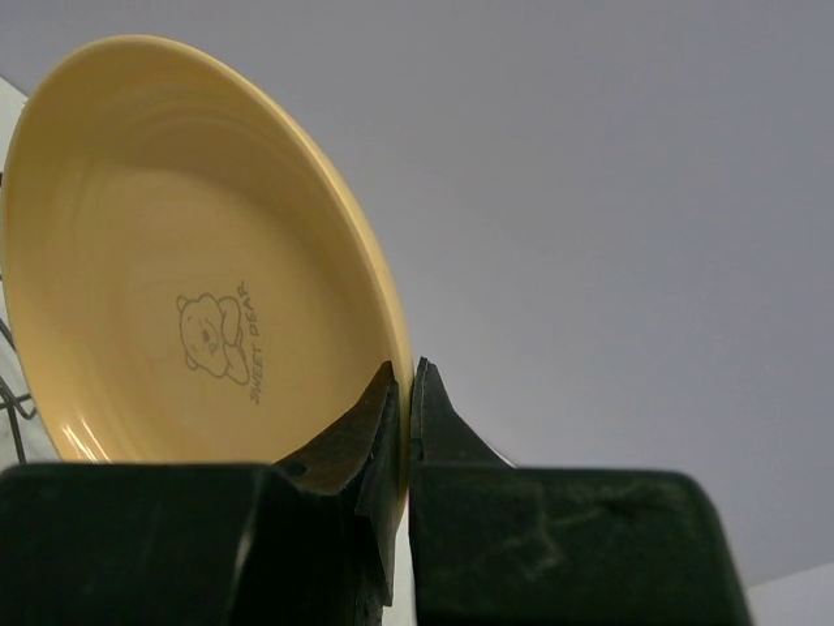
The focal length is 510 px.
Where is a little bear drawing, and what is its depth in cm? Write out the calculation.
Pixel: (210, 320)
Edges: (206, 295), (217, 377)
Span in pixels = √((217 - 206)² + (377 - 295)²) = 83 px
Actual span ≈ 3.1 cm
Depth = focal length × actual span / span in pixels = 510 × 3.1 / 83 = 19.0 cm
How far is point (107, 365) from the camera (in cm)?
22.1
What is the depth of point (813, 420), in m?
0.495
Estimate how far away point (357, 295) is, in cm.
15.1
